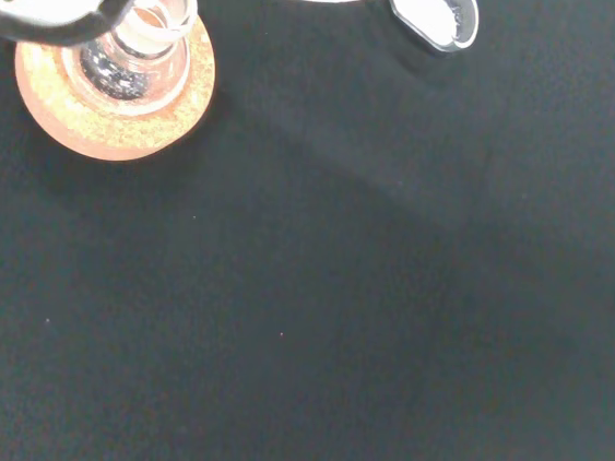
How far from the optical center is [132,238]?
0.979 ft

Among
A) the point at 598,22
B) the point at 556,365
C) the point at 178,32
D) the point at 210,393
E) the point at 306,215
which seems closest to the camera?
the point at 178,32

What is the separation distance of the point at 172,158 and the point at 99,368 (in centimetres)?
9.8

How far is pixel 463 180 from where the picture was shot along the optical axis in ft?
1.274

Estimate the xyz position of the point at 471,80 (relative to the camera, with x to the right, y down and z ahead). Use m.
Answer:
(0.097, -0.089, 0.395)

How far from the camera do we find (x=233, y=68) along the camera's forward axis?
1.068 ft

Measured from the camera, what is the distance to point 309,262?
0.339m

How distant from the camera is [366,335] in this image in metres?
0.352

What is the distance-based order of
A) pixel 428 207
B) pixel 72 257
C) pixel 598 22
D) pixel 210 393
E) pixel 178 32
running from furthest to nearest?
pixel 598 22, pixel 428 207, pixel 210 393, pixel 72 257, pixel 178 32

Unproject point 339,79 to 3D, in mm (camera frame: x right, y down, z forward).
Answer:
(17, -80, 353)

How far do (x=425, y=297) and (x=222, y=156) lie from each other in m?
0.139

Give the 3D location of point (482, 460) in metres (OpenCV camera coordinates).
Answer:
(0.100, 0.131, 0.382)

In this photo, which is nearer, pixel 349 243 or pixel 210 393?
pixel 210 393

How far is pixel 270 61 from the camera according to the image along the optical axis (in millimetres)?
335

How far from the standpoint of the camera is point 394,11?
37.0 cm

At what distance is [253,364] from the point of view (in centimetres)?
32.1

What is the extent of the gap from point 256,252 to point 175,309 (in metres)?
0.048

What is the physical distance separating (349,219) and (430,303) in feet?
0.229

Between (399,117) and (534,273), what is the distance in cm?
13.2

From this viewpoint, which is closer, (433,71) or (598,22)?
(433,71)

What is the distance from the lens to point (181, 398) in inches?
11.99

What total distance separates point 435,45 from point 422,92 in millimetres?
29

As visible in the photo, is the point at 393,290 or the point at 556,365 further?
the point at 556,365
